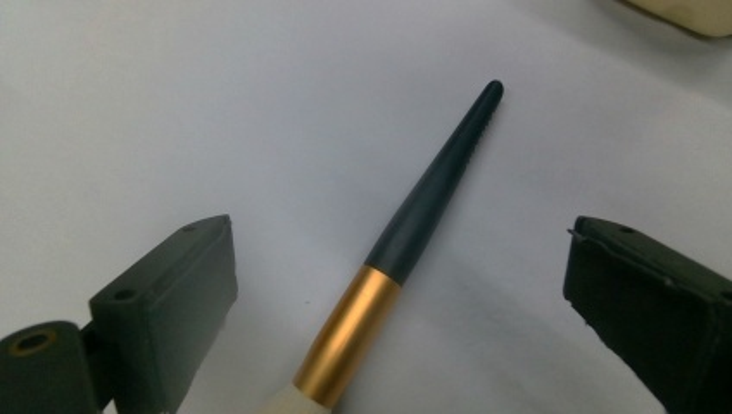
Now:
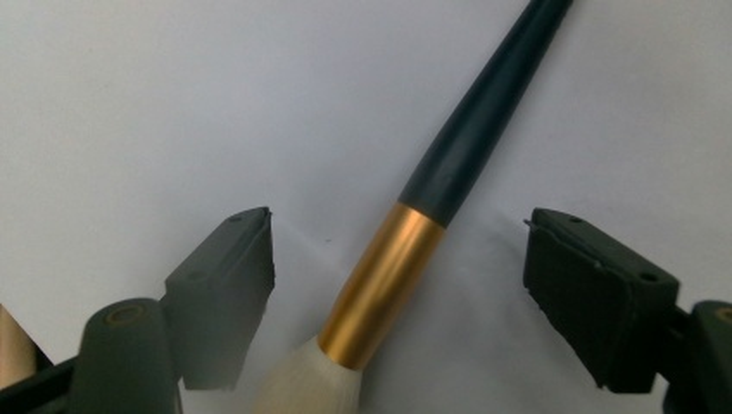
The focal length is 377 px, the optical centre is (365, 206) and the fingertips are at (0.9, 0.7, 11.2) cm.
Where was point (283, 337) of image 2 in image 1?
[262, 390]
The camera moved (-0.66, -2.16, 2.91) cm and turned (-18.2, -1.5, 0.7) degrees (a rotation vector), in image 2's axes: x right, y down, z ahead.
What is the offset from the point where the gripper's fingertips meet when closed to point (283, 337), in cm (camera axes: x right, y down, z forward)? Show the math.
In image 1: (262, 390)
Lens distortion: small
With the camera's turn undone = (262, 390) rotated by (18.2, 1.5, -0.7) degrees = (283, 258)
Parallax in y = 258 − 337 = -79 px
Pixels from centre = 258 − 206 = 52 px
Depth = (focal length × move down − pixels from centre × move ahead) / parallax = (377 × (-2.16) − 52 × 2.91) / (-79) = (-814.32 − 151.32) / (-79) = -965.64 / (-79) = 12.2 cm
Right of the camera = (x − centre x) × depth / focal length = (283 − 365) × 12.2 / 377 = -2.7 cm
Down from the camera = (y − centre y) × depth / focal length = (337 − 206) × 12.2 / 377 = 4.2 cm
Offset = (right, down, depth) − fingertips = (-2.7, 4.2, 12.2) − (0.9, 0.7, 11.2) = (-3.6, 3.5, 1.0) cm
Would closing now pinch that exact spot? no
